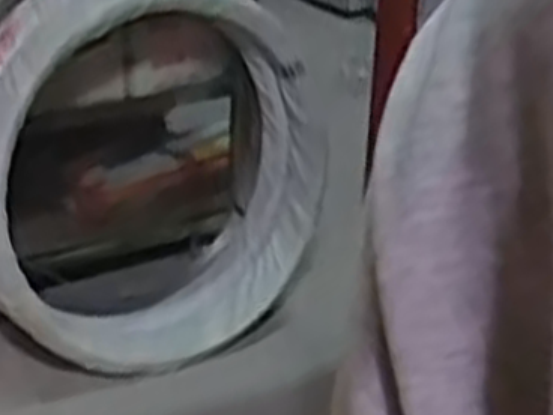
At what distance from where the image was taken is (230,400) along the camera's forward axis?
1.810 m

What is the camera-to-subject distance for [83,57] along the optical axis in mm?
1634

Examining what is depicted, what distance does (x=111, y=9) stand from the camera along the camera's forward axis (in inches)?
61.49

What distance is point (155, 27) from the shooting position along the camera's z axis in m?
1.780

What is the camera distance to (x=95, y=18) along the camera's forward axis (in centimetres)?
155.9

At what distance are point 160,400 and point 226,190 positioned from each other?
425mm

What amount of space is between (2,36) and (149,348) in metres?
0.533

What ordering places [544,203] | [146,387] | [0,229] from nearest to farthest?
[544,203], [0,229], [146,387]

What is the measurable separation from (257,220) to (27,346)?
0.433 metres

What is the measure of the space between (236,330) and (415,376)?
64.56 inches

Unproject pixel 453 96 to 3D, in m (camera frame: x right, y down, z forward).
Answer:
(0.037, -0.023, 0.259)

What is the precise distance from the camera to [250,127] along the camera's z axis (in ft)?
6.572

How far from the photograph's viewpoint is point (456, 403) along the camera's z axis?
0.257 m

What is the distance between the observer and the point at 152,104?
1.936 m

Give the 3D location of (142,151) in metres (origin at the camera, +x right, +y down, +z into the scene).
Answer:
(-0.238, -0.100, 2.107)

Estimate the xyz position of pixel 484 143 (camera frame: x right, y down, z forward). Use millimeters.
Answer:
(43, -13, 254)

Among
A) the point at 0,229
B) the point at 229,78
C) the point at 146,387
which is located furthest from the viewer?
the point at 229,78

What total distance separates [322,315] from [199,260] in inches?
10.10

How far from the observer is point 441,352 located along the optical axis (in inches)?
10.16

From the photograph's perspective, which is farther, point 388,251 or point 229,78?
point 229,78

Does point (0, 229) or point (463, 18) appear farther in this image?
point (0, 229)

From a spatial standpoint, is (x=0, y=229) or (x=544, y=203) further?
(x=0, y=229)

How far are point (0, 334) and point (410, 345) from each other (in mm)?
1693
